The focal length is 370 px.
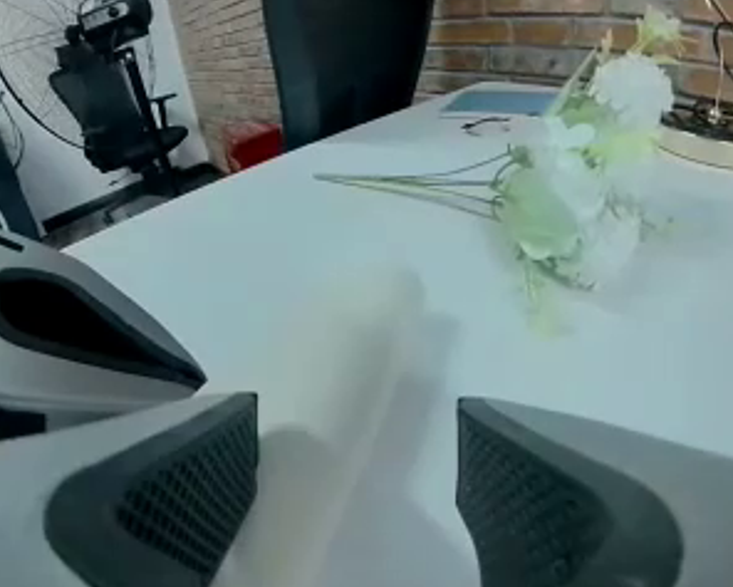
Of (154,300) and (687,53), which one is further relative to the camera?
(687,53)

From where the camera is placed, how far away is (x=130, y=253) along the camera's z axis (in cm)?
30.9

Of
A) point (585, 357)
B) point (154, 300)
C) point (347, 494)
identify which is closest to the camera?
point (347, 494)

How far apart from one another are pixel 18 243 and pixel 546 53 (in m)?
0.798

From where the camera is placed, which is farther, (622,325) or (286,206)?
(286,206)

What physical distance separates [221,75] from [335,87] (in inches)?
64.97

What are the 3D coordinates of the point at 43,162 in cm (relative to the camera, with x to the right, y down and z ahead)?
(-212.5, -76.6, 191.1)

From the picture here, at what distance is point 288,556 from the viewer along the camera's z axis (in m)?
0.128

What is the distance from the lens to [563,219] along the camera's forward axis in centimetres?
16.8

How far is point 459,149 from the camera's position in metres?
0.390

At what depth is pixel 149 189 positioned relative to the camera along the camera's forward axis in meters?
2.317

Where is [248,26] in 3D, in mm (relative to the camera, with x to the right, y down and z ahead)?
(-491, -1082, 1266)

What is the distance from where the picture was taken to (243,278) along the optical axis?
26.1 cm

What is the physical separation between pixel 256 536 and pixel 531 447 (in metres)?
0.115

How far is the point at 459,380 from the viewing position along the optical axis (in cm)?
17.7

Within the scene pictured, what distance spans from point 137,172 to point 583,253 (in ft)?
8.971

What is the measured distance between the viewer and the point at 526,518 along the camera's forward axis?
0.072m
